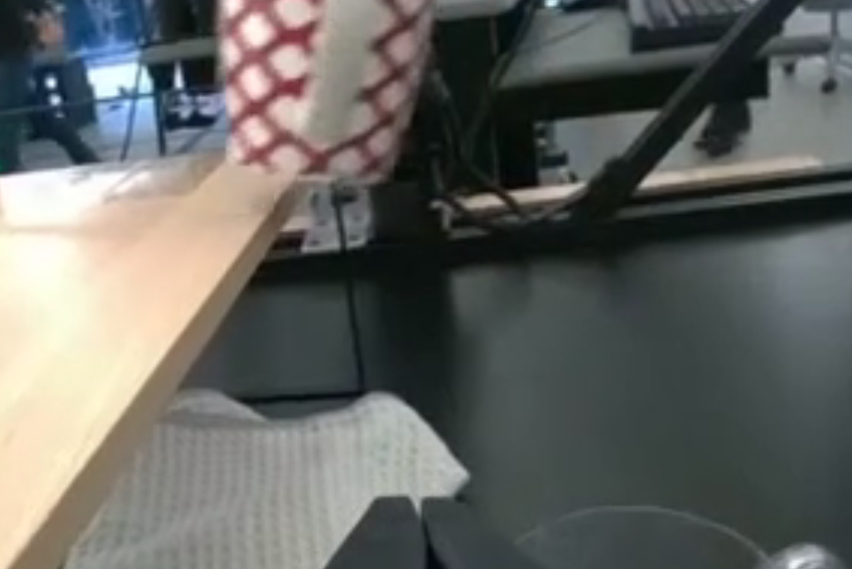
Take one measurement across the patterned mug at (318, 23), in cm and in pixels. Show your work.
Actual size ~ 8.0 cm
Endpoints: (220, 16), (427, 32)
Size in the image = sqrt((427 - 220)**2 + (32 - 16)**2) = 208 px
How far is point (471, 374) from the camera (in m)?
0.555
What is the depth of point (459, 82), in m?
1.071
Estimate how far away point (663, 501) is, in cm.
41.4
